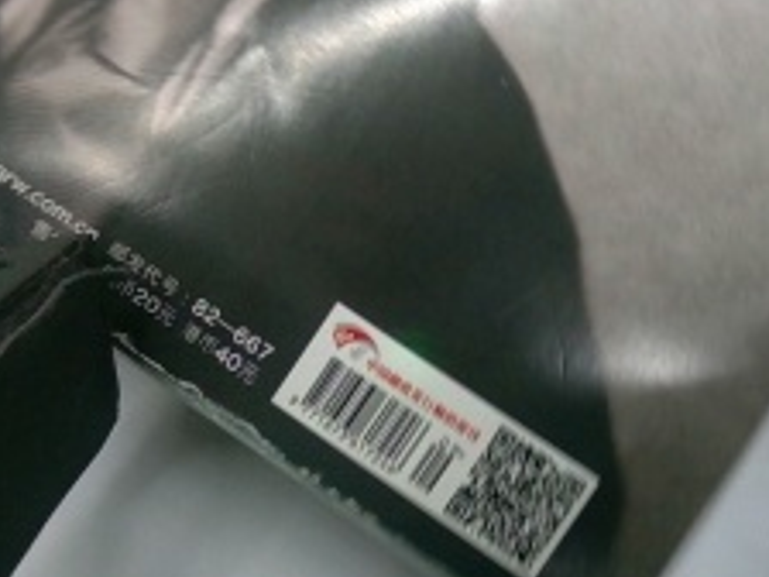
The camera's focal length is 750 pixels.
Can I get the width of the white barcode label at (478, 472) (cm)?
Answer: 1.3
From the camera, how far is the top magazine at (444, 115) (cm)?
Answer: 9.1
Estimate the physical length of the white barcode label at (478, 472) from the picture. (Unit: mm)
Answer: 35
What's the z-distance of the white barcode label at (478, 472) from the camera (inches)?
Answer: 3.3
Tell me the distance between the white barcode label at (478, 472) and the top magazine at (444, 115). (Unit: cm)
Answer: 4.3
